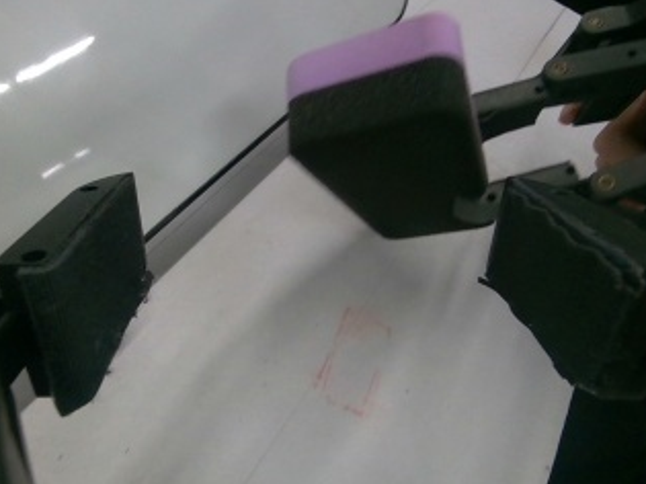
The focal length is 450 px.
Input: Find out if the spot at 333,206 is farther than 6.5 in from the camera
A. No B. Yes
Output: B
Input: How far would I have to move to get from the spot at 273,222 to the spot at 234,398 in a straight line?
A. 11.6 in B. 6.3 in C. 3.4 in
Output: C
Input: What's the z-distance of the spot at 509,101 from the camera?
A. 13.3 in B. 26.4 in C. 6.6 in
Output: C
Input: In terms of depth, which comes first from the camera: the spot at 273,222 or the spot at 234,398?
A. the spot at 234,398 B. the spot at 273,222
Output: A
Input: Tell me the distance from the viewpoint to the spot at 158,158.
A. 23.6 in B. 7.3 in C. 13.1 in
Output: B
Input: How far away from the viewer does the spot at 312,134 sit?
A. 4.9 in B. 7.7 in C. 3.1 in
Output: A
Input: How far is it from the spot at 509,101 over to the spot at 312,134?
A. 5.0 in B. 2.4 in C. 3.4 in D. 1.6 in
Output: C
